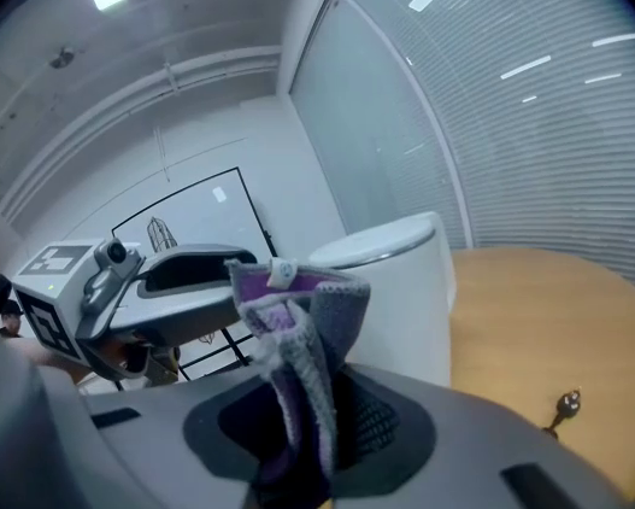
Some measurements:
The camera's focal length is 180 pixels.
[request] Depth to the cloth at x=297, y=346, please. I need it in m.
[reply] Approximately 0.06m.
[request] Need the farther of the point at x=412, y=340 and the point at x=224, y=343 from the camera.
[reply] The point at x=224, y=343.
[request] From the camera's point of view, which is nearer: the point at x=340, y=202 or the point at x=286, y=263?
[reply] The point at x=286, y=263.
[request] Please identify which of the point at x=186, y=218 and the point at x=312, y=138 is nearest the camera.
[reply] The point at x=186, y=218.
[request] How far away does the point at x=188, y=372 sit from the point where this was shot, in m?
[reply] Approximately 1.43m.
